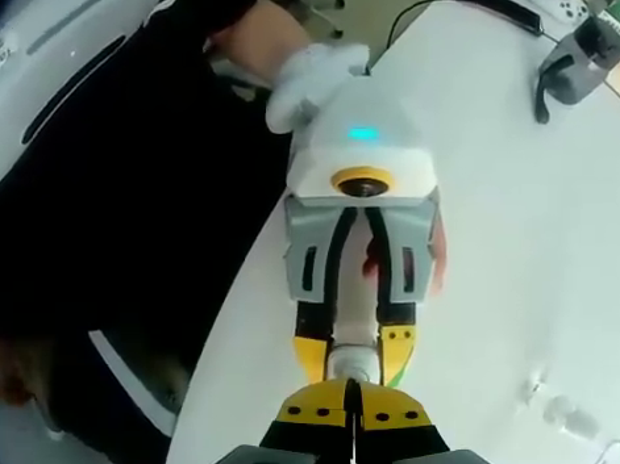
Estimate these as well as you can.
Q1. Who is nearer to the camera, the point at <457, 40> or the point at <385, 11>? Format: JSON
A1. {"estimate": "point at <457, 40>"}

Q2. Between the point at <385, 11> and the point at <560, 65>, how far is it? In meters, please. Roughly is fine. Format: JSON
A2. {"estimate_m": 1.52}

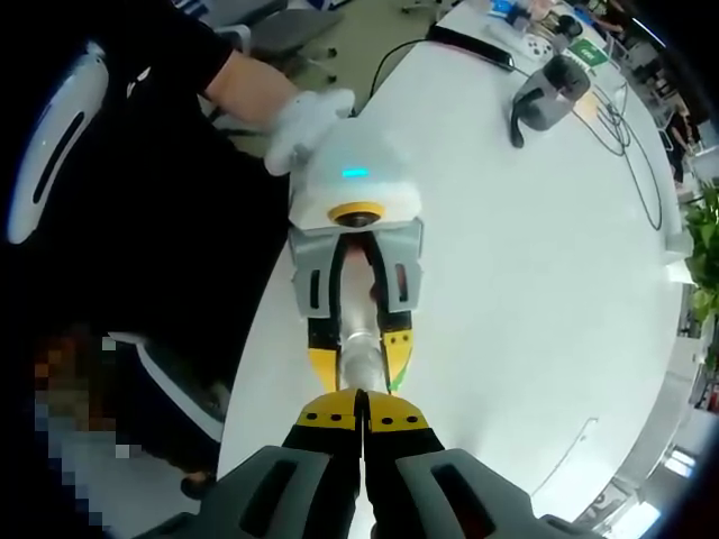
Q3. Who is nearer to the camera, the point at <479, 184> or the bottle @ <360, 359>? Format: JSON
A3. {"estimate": "bottle @ <360, 359>"}

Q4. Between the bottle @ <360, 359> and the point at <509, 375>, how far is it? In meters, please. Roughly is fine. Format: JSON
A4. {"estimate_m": 0.20}

